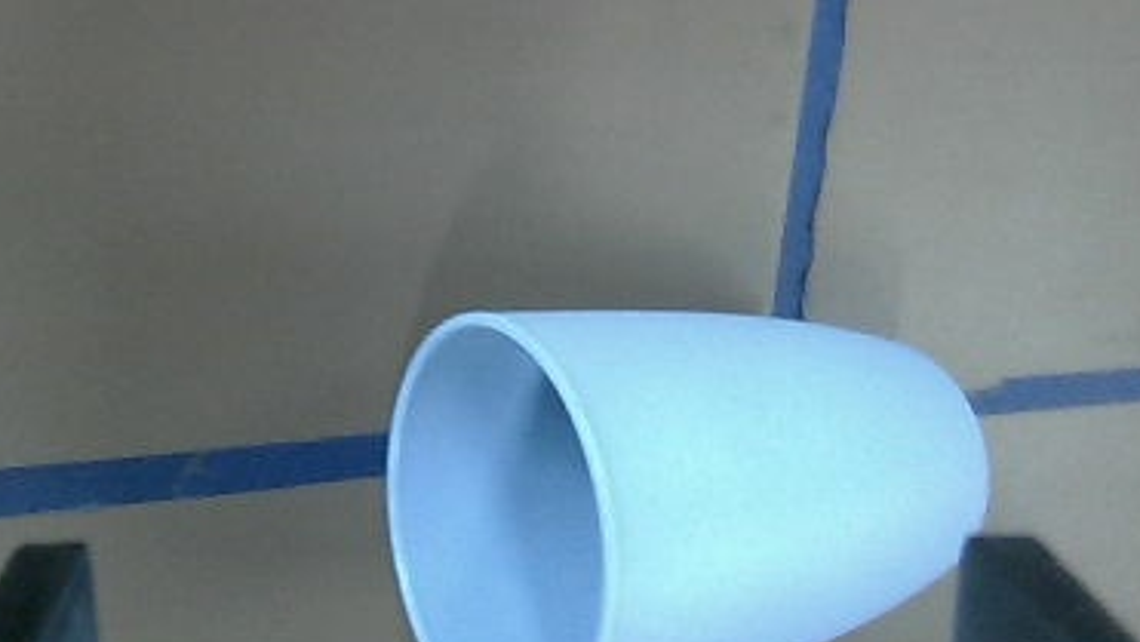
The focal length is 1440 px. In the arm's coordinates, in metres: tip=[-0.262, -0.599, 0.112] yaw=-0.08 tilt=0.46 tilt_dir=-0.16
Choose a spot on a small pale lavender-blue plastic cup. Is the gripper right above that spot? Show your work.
Small pale lavender-blue plastic cup: pixel (649, 505)
Going straight down, the gripper lands at: (185, 294)
Error right in the picture ≈ 0.054 m
Error up in the picture ≈ -0.024 m
Picture right, in the arm's axes = (cos(yaw), sin(yaw)) = (cos(-0.08), sin(-0.08)) = (0.997, -0.080)
Picture up, in the arm's axes = (-sin(yaw), cos(yaw)) = (0.080, 0.997)
Move = error right × picture right + error up × picture up = 0.054 × (0.997, -0.080) + (-0.024) × (0.080, 0.997) = (0.052, -0.028) m
New position = tip + move = (-0.262, -0.599) + (0.052, -0.028) = (-0.210, -0.627) m
Distance to move = √(0.052² + (-0.028)²) = 0.059 m
Lined up (within 0.02 m)? 0.059 ≥ 0.02, so no
